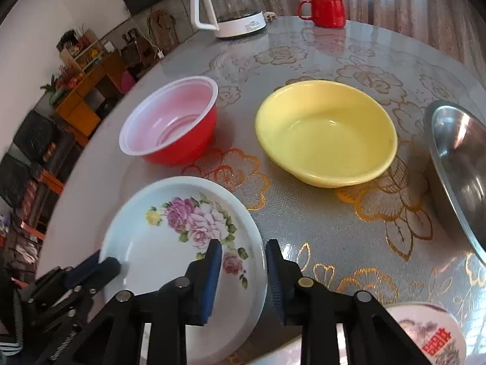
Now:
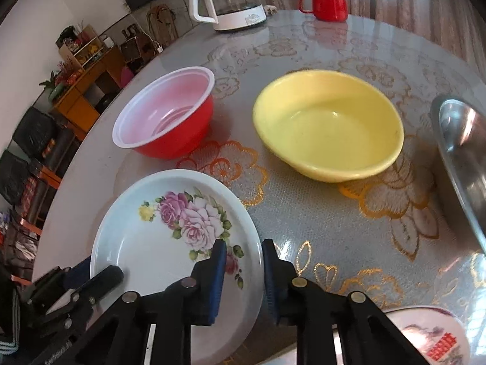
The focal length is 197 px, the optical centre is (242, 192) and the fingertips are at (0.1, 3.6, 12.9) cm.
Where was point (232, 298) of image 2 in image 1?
[237, 297]
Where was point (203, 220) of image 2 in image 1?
[209, 225]
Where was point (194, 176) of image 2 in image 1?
[200, 182]
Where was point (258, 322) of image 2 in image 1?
[261, 321]
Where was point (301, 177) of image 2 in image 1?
[300, 184]
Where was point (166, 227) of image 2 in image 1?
[173, 231]
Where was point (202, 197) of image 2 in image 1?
[207, 202]
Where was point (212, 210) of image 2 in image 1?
[217, 214]
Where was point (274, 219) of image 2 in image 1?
[275, 223]
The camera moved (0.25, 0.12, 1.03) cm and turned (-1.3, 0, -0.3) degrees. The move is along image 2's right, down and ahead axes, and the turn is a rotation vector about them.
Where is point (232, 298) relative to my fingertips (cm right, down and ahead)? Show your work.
Match in image 1: (237, 297)
Lens distortion: too large to triangulate
Depth by eye ~ 11.0 cm
Right of the camera ~ -0.6 cm
Down from the camera ~ 6.6 cm
Offset = (right, down, depth) - fingertips = (-0.6, 6.6, 11.0) - (0.1, 3.6, 12.9) = (-0.7, 3.0, -1.9) cm
Between the fingers? no
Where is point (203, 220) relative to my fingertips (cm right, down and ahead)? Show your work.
Match in image 1: (209, 225)
Lens distortion: small
With the camera's turn undone = (209, 225) rotated by (1.3, 0, 0.3) degrees = (209, 220)
Shift in x = 209 - 203 = 6 px, too small to triangulate
Depth by eye ~ 14.0 cm
Right of the camera ~ -2.9 cm
Down from the camera ~ 2.1 cm
Offset = (right, down, depth) - fingertips = (-2.9, 2.1, 14.0) - (0.1, 3.6, 12.9) = (-3.0, -1.5, 1.1) cm
Between the fingers? maybe
